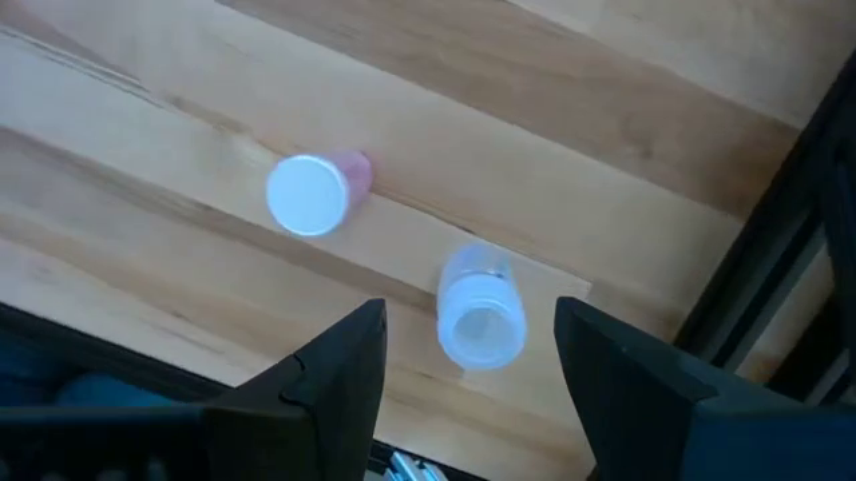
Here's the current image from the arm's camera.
Which of the whitish bottle near (480, 314) or the pink bottle near (317, 194) does not have the other one to its left, from the camera's view?
the pink bottle

If a robot wrongly reported which side of the whitish bottle near (480, 314) the pink bottle near (317, 194) is on, what did it report, right or left?
right

If the image is revealed gradually from the bottom up, which of the whitish bottle near (480, 314) or the pink bottle near (317, 194) appears first?
the whitish bottle

